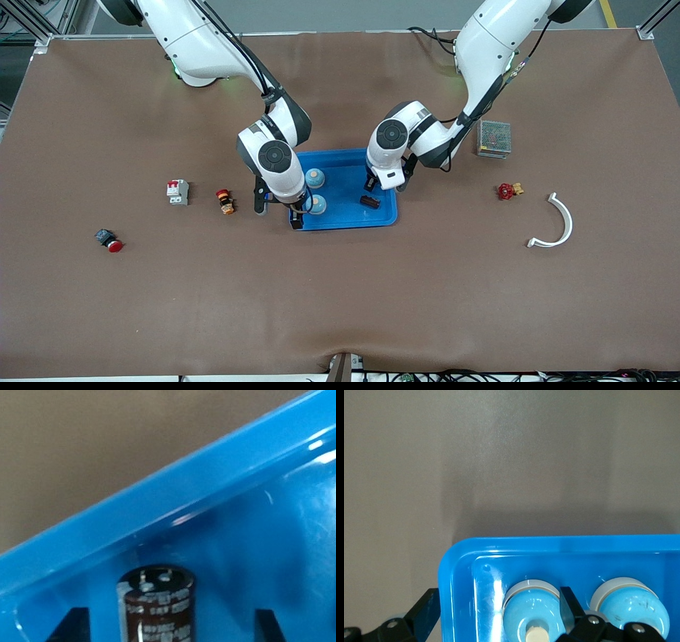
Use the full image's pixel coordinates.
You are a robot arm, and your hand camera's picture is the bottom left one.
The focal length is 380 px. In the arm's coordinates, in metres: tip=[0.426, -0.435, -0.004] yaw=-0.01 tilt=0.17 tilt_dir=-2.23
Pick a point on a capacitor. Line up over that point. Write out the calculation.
Capacitor: pixel (160, 631)
Going straight down, the gripper lands at: (171, 637)
Error right in the image ≈ 0.001 m
Error up in the image ≈ 0.019 m
Image right, in the arm's axes = (cos(yaw), sin(yaw)) = (cos(-0.01), sin(-0.01)) = (1.000, -0.010)
Image up, in the arm's axes = (-sin(yaw), cos(yaw)) = (0.010, 1.000)
Move = error right × image right + error up × image up = 0.001 × (1.000, -0.010) + 0.019 × (0.010, 1.000) = (0.001, 0.019) m
Target = tip + move = (0.426, -0.435) + (0.001, 0.019) = (0.427, -0.416) m
Length of the move = √(0.001² + 0.019²) = 0.019 m
Lined up already (within 0.02 m)? 0.019 < 0.02, so yes
